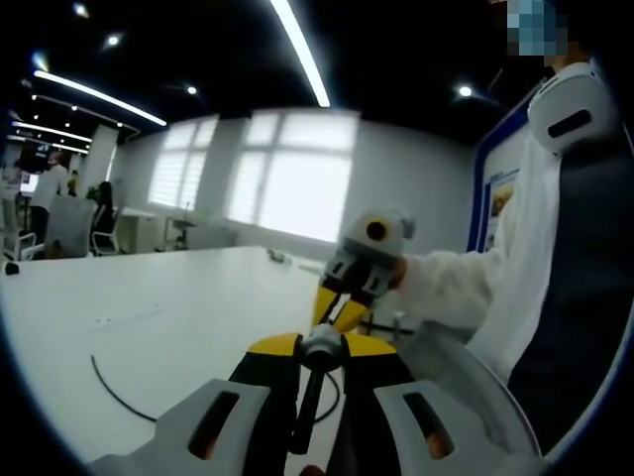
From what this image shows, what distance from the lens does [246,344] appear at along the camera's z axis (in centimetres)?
48.3

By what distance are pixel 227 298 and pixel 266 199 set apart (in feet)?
6.839

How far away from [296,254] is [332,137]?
1564 millimetres

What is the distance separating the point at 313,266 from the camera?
175.7cm

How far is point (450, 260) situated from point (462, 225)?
2446mm

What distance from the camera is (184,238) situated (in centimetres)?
268.1

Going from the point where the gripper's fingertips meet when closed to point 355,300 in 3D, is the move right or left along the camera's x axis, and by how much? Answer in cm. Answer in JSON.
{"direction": "right", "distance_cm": 3.4}

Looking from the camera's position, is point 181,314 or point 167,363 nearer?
point 167,363

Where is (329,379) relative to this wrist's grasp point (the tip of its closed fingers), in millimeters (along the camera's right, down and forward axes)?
(19, 268, 298)

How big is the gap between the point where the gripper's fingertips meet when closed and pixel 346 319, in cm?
8.2

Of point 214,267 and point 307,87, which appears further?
point 307,87

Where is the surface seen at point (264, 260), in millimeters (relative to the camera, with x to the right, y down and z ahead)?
(-435, 164, 1623)

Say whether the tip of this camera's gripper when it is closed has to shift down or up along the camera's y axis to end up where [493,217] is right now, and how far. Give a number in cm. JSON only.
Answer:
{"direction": "up", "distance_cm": 28.5}

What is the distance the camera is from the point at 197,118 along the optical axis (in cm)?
284.0

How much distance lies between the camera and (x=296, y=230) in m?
2.596

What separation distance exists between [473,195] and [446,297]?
252.4cm

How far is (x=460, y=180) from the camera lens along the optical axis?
2173 mm

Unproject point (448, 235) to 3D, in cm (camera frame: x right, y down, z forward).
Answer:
(157.4, -5.0, 223.4)

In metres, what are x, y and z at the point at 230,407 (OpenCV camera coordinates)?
(-0.027, 0.050, 0.043)

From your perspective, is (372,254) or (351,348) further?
(372,254)

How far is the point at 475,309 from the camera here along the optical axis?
27.0cm

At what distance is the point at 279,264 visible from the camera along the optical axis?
63.38 inches

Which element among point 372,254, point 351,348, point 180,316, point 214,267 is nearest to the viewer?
point 351,348

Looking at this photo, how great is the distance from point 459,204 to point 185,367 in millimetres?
2849

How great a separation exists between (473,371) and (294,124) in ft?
9.803

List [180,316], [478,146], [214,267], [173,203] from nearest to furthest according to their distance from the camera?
1. [180,316]
2. [214,267]
3. [478,146]
4. [173,203]

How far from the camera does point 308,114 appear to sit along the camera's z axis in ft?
8.229
